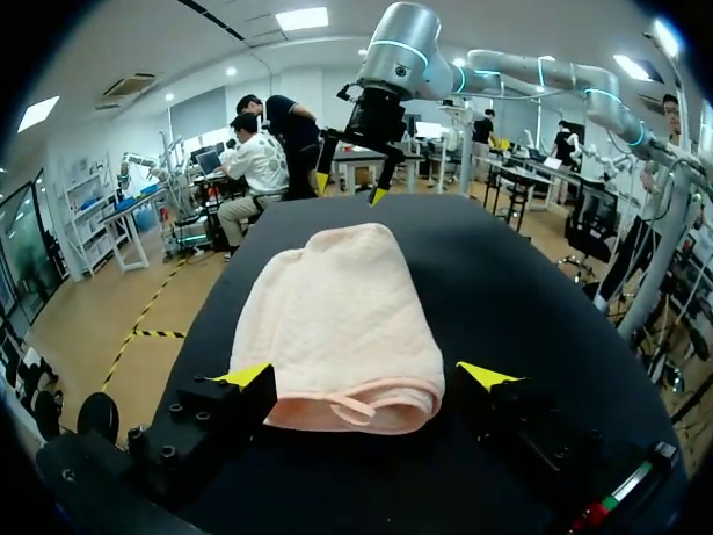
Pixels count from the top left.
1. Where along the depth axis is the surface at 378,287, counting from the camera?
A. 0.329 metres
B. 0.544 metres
A
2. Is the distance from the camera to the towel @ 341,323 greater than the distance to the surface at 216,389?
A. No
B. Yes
B
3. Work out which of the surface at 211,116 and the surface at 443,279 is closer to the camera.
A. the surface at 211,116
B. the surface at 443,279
B
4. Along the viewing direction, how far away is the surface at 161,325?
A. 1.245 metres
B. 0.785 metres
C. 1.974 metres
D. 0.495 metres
A
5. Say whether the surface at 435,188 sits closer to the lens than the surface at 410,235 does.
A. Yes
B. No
B
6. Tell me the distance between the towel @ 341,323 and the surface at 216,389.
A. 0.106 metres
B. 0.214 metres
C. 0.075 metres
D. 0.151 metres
B
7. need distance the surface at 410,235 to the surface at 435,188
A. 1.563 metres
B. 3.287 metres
B
